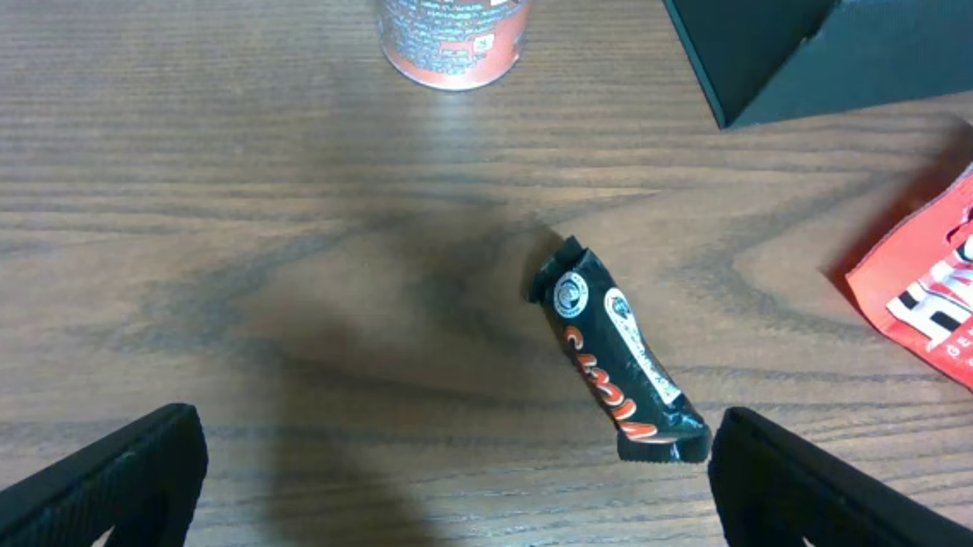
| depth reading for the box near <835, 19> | 185 mm. |
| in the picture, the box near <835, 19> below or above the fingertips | Above. |
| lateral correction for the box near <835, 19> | Right. |
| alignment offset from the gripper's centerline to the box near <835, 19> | Right 129 mm, up 57 mm. |
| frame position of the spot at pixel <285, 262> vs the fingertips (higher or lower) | Higher. |
